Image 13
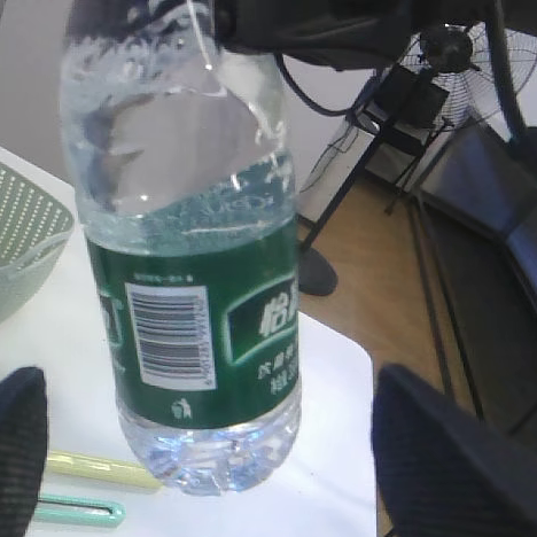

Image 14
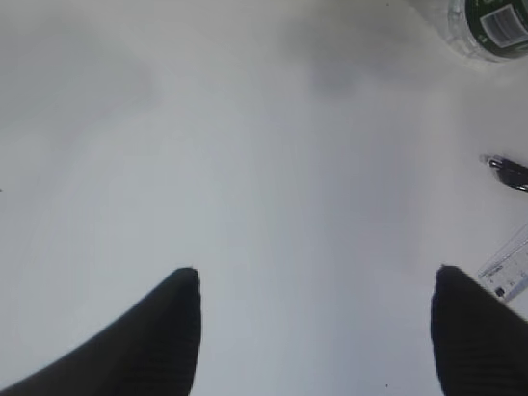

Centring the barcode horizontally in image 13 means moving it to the right.
